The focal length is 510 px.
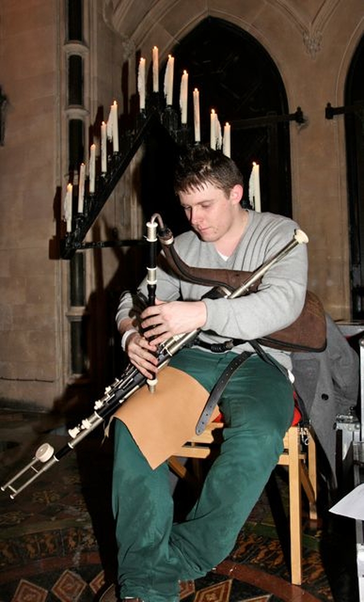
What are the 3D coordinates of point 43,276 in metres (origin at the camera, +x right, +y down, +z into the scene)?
(-1.28, -0.23, 4.69)

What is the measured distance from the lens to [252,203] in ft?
10.7

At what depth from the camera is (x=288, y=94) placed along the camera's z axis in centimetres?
482

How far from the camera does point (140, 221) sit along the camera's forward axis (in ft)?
17.4

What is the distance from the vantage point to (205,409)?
1786 mm

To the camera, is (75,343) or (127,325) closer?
(127,325)

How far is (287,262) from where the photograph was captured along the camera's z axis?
1.80 meters

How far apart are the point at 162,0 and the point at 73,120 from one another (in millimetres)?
1743

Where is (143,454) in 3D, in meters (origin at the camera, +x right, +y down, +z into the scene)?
(-0.12, 0.49, 1.62)

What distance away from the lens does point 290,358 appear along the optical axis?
6.64 ft

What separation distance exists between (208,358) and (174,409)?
12.5 inches

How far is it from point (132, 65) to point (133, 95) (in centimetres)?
35

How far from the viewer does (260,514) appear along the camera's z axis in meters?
2.40

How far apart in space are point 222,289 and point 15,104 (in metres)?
4.02

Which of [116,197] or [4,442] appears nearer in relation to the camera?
[4,442]

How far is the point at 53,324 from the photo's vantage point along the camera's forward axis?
4629mm

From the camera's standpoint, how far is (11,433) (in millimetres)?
3891

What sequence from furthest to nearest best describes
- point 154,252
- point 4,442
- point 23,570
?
1. point 4,442
2. point 23,570
3. point 154,252

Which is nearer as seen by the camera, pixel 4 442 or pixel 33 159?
pixel 4 442

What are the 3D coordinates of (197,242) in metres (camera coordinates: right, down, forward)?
(0.07, -0.24, 2.11)

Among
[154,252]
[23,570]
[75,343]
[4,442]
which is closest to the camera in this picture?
[154,252]

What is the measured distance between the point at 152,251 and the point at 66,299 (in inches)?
125

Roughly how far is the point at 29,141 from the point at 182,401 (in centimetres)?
383
